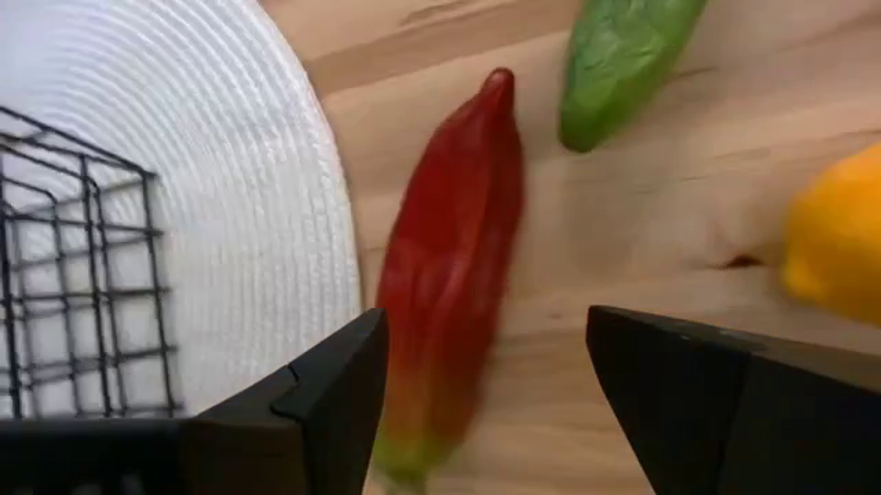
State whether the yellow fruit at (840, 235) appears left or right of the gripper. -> Right.
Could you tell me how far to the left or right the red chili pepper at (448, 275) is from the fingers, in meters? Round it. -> 0.01 meters to the left or so.
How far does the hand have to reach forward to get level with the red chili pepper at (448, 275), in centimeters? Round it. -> Roughly 4 centimeters.
